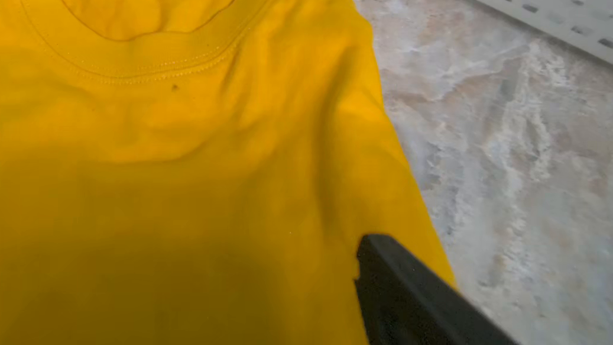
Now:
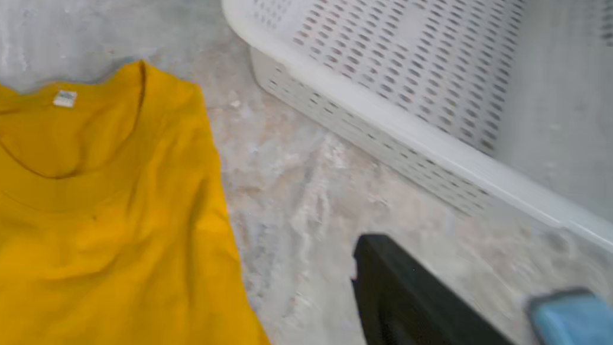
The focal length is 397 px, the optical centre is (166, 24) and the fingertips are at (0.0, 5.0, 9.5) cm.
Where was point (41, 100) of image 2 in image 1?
out of view
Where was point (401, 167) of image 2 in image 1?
out of view
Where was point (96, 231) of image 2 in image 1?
[178, 106]
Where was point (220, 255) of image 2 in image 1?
[379, 153]
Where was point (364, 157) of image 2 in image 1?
[605, 74]
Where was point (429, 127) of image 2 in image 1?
out of view
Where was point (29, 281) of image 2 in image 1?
[78, 160]
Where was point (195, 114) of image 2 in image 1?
out of view
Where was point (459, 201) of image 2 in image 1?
out of view
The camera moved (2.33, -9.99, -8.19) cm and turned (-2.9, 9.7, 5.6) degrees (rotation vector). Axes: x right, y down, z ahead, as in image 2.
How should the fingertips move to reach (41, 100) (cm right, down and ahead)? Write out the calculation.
Same point in image 1: out of view, so can't triangulate
Estimated depth ≈ 30.6 cm
Right of the camera ≈ -9.6 cm
Down from the camera ≈ 5.5 cm
From the fingertips = (right, down, depth) - fingertips = (-9.6, 5.5, 30.6) - (0.0, 5.0, 9.5) = (-9.6, 0.5, 21.1) cm
Is that point where the fingertips would close? no
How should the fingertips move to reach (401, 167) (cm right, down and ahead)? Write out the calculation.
Same point in image 1: out of view, so can't triangulate
Estimated depth ≈ 27.8 cm
Right of the camera ≈ 16.5 cm
Down from the camera ≈ 9.4 cm
From the fingertips = (right, down, depth) - fingertips = (16.5, 9.4, 27.8) - (0.0, 5.0, 9.5) = (16.5, 4.4, 18.3) cm
Is that point where the fingertips would close? no
